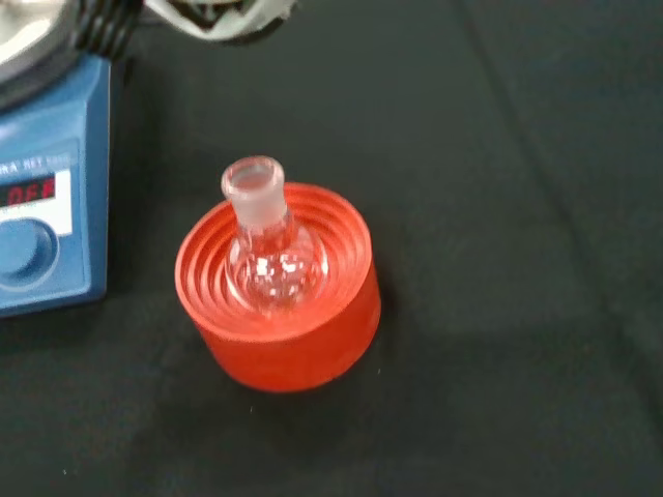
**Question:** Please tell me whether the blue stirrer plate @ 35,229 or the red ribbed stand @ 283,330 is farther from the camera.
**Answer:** The blue stirrer plate.

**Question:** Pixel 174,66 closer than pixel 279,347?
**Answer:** Nope.

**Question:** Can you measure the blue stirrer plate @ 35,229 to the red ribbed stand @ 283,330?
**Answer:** 15.7 cm.

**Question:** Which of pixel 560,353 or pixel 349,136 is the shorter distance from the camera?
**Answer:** Pixel 560,353.

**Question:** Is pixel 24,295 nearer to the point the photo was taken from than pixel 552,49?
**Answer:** Yep.

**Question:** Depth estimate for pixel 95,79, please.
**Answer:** 39.9 cm.

